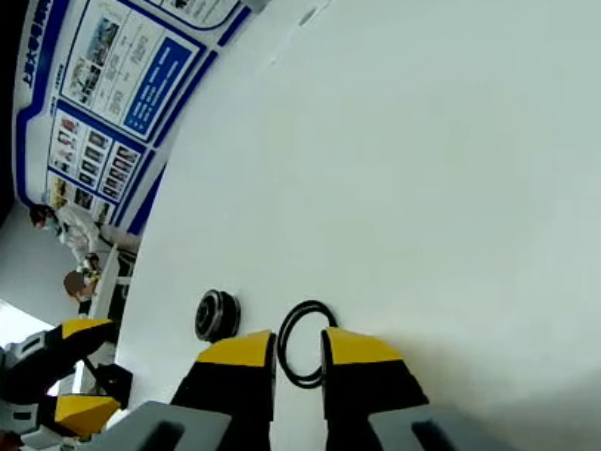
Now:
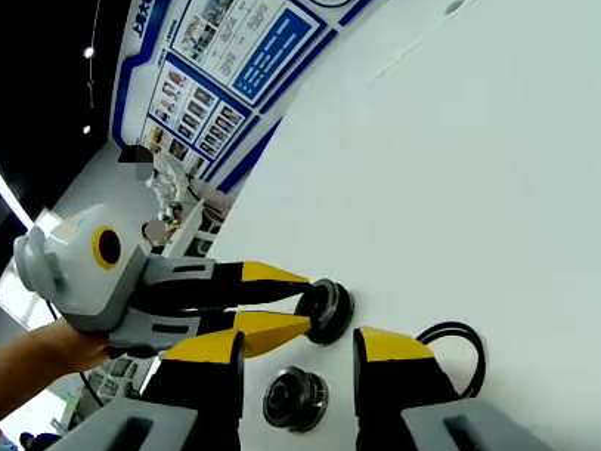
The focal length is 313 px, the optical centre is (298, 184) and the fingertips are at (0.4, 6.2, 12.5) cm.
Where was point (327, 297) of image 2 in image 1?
[214, 305]
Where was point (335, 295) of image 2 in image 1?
[220, 301]
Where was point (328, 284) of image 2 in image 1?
[214, 293]
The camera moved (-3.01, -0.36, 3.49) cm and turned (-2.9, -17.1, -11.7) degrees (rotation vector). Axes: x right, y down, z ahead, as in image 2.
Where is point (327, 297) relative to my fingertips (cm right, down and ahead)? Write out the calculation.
In image 1: (214, 305)
Lens distortion: too large to triangulate
Depth: about 19.0 cm
Right of the camera: about 1.8 cm
Down from the camera: about 7.2 cm
Offset = (right, down, depth) - fingertips = (1.8, 7.2, 19.0) - (0.4, 6.2, 12.5) = (1.4, 1.0, 6.5) cm
Between the fingers? no
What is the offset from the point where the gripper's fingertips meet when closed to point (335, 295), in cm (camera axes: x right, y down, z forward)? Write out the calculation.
In image 1: (220, 301)
Lens distortion: too large to triangulate
Depth: about 18.7 cm
Right of the camera: about 2.3 cm
Down from the camera: about 7.0 cm
Offset = (right, down, depth) - fingertips = (2.3, 7.0, 18.7) - (0.4, 6.2, 12.5) = (1.9, 0.8, 6.2) cm
Between the fingers? no
